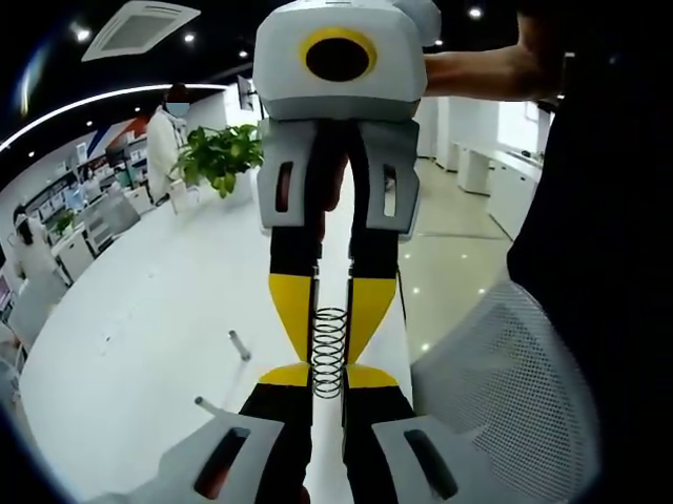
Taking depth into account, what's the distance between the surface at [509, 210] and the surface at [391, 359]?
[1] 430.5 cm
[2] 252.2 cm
2
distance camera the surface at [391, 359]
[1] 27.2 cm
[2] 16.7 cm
1
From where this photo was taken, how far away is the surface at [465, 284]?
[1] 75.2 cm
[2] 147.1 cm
2
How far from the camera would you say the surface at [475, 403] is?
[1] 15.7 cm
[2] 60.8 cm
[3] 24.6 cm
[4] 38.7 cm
1
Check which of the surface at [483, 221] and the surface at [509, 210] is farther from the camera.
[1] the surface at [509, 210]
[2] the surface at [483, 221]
2
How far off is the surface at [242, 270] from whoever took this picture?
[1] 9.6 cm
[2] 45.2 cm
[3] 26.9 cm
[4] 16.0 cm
2
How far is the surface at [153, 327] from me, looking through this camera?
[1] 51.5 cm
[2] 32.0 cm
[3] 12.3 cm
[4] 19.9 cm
2
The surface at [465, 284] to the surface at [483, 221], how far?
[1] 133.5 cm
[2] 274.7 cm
1
